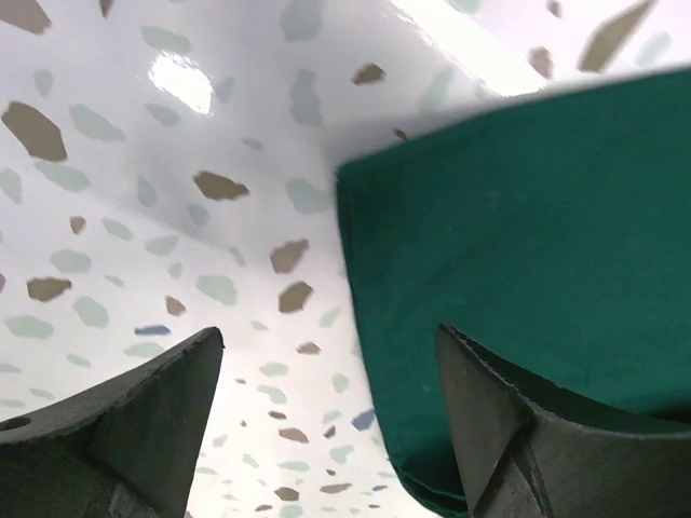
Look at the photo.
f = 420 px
**Relative to the camera, is the spot at (625, 112) farther off than the spot at (559, 441)?**
Yes.

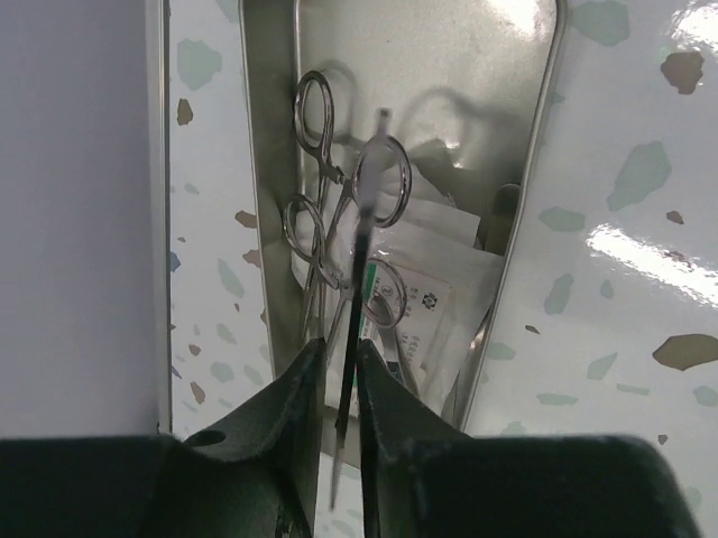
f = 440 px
**Relative to the camera, is the spot at (235, 278) farther off than the spot at (606, 156)?**
Yes.

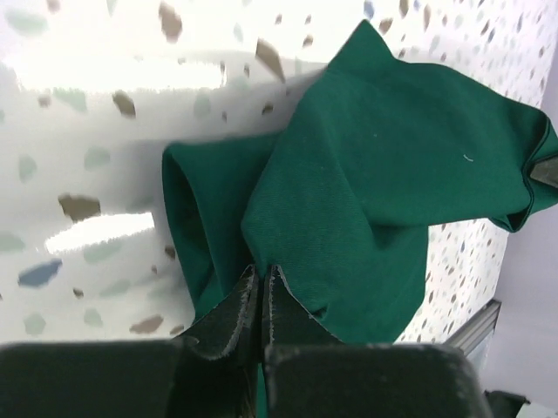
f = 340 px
**Relative to the camera, is the spot at (222, 85) farther off than the spot at (23, 72)?**
Yes.

